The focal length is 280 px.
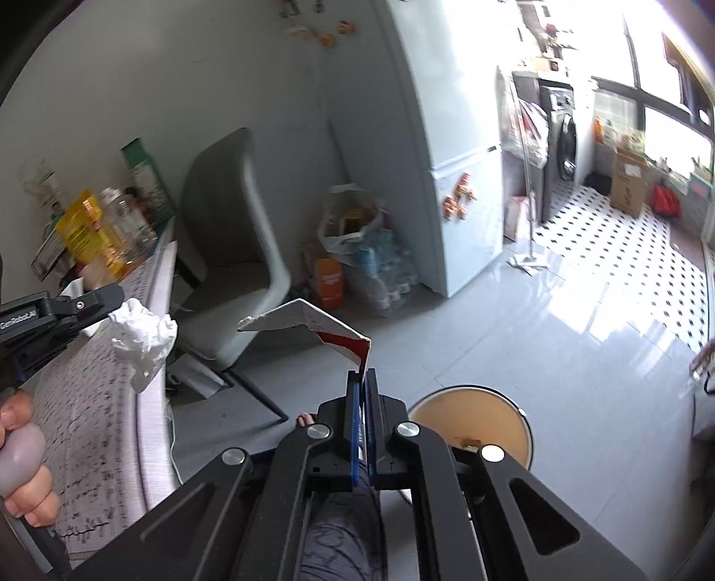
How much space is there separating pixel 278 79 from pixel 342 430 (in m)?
1.226

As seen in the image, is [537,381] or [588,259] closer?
[537,381]

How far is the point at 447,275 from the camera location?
1058 mm

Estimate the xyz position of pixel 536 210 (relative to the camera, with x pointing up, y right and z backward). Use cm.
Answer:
(54.6, 102.0, -125.0)

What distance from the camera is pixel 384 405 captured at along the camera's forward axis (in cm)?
9.4

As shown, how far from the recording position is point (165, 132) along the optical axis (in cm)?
69.0

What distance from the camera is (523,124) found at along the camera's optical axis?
2.899 ft

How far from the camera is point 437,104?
641mm

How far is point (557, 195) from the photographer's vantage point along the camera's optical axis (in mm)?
1282

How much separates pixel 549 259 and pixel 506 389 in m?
0.789

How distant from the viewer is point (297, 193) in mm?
1119

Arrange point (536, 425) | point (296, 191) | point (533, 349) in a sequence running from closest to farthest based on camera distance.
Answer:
point (536, 425) → point (533, 349) → point (296, 191)

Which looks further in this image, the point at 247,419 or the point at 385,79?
the point at 247,419

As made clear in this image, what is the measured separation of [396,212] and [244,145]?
64.2 centimetres

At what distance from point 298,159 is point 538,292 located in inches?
47.45

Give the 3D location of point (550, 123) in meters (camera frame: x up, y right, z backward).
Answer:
(0.925, 0.974, -0.890)

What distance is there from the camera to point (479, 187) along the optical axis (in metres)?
0.914

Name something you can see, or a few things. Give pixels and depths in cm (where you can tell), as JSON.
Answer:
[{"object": "tissue", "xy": [141, 338]}, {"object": "chair", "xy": [232, 250], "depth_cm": 94.7}, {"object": "refrigerator", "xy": [451, 179], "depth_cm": 81.9}, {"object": "trash bin", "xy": [473, 425], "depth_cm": 49.7}, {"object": "table", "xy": [111, 402]}, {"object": "carton", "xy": [313, 323]}]
